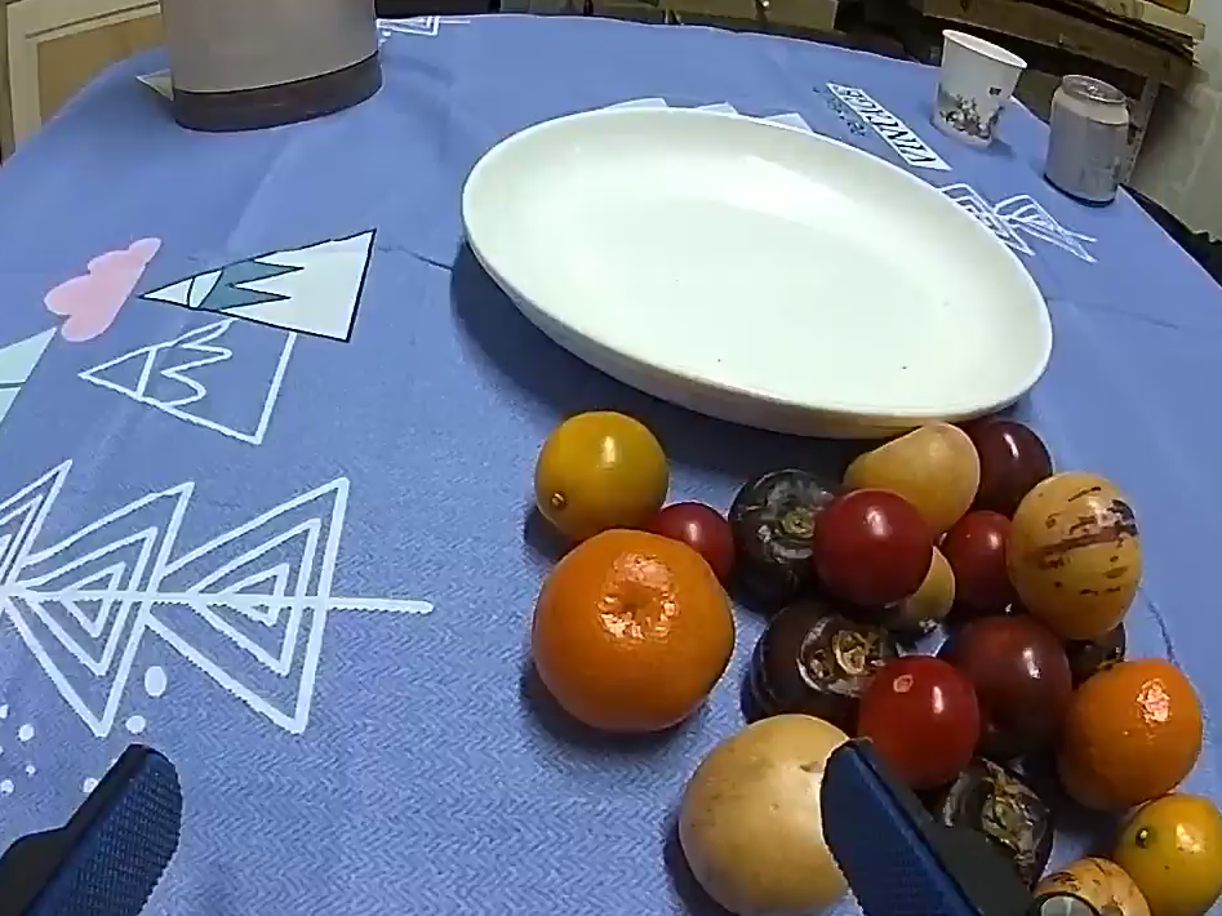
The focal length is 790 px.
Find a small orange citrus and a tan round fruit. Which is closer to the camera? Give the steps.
Small orange citrus: at (632, 634), depth ≈ 17.0 cm
Tan round fruit: at (755, 849), depth ≈ 14.5 cm
Compare the depths: 14.5 < 17.0
Answer: tan round fruit
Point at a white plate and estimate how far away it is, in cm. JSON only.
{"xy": [755, 272], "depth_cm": 33.0}
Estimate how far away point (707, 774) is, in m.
0.16
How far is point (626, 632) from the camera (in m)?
0.17
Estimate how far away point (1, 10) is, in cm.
105.2
